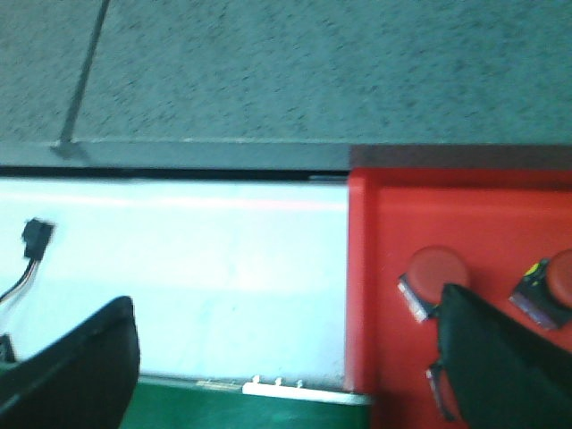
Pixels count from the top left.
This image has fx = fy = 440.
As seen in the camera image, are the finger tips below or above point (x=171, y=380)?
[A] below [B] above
B
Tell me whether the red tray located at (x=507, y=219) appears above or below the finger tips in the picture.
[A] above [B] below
A
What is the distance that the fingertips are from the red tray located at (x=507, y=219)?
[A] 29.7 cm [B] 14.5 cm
A
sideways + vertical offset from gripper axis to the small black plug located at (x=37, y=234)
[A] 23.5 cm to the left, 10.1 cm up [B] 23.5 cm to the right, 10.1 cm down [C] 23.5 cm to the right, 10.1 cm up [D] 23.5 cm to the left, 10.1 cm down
D
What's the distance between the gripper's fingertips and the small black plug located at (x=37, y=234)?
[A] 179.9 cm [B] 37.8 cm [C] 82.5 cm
B
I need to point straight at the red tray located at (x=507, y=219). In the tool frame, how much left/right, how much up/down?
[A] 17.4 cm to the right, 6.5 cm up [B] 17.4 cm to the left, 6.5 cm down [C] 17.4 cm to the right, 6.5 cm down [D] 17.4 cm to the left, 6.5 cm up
C
